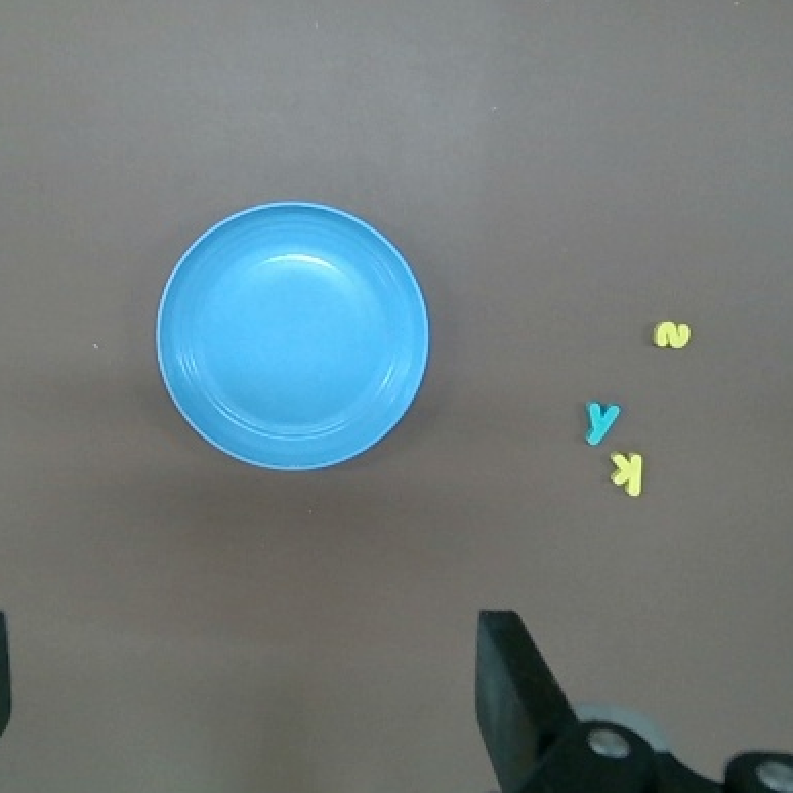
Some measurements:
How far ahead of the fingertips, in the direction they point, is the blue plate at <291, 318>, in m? 0.437 m
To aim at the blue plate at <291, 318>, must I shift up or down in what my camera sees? Up
